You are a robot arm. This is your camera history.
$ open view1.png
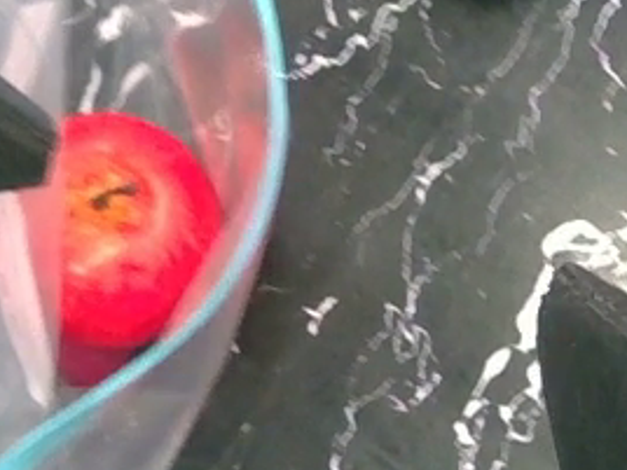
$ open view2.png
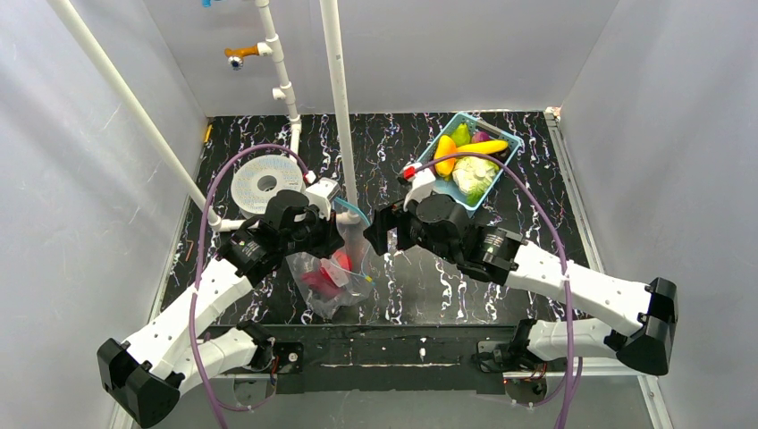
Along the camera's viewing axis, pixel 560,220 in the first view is 379 millimeters out.
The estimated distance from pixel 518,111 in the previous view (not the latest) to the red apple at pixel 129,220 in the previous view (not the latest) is 161 millimeters.
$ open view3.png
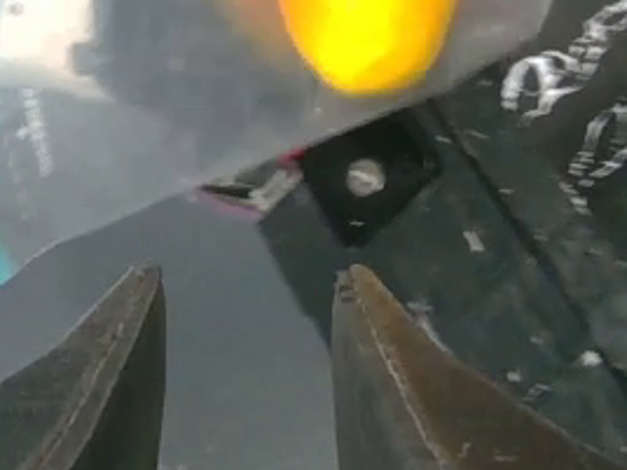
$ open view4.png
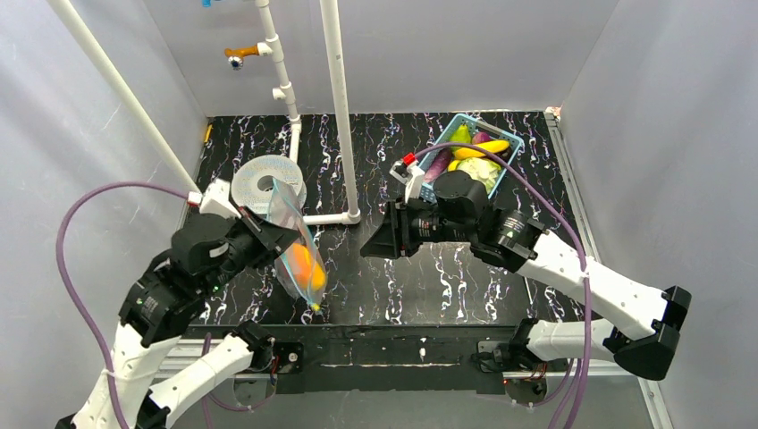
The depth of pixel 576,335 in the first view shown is 134 millimeters.
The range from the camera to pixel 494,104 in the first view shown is 393 millimeters.
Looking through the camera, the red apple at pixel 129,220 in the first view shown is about 314 millimeters away.
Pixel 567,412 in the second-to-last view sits 445 millimeters from the camera.
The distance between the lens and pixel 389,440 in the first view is 380 millimeters.
